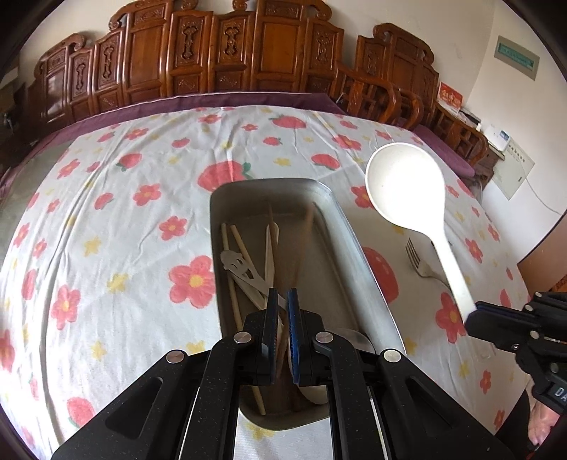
The surface at x=465, y=214 or the surface at x=435, y=107, farther from camera?
Answer: surface at x=435, y=107
dist the surface at x=426, y=218 to the surface at x=183, y=318? (Unit: mm) Number only.
Answer: 207
depth from camera for the surface at x=147, y=309
(Unit: mm) Number only.
Answer: 168
